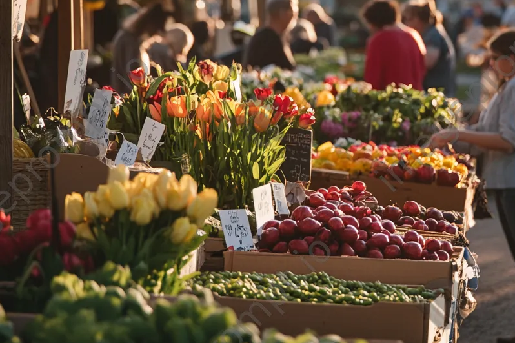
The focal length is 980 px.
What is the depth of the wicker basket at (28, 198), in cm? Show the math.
Edges: (17, 157), (17, 230)
Physical span ~ 27.4 cm
Apparent span = 230 - 157 = 73 px
Distance from the camera = focal length * physical span / apparent span = 980 * 27.4 / 73 = 367.8 cm
